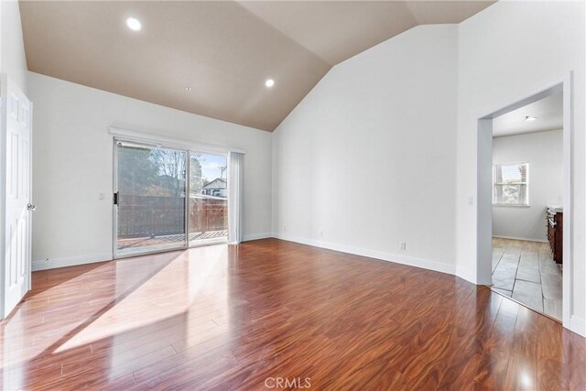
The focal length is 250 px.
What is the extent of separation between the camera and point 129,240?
15.0ft

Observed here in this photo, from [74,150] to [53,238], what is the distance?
138 cm

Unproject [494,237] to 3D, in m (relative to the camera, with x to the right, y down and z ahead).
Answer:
(5.58, 1.16, 6.86)

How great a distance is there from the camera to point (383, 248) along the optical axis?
4.42 metres

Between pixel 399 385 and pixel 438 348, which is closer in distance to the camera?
pixel 399 385

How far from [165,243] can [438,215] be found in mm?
4976

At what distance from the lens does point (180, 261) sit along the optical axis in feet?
14.1

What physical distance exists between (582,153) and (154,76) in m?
5.41

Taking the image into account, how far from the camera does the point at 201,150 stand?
5.44 metres

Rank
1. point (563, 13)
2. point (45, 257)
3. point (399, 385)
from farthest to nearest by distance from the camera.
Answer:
point (45, 257)
point (563, 13)
point (399, 385)

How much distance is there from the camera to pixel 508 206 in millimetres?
6730

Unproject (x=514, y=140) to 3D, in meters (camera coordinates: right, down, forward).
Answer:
(5.96, -1.48, 6.69)

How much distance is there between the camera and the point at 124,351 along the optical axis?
5.96ft

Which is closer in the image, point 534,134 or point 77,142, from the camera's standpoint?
point 77,142

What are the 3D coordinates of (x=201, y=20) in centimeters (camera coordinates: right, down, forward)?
(-128, -246, 350)

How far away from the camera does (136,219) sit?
183 inches

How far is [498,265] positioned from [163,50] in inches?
250

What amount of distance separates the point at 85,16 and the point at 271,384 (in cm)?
452

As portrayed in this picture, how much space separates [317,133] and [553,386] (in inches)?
197

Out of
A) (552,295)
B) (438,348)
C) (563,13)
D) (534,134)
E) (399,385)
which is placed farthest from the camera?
(534,134)

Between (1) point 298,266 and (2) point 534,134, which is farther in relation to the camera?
(2) point 534,134

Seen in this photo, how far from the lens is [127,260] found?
4.29m

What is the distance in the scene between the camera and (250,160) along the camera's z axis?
6.35m
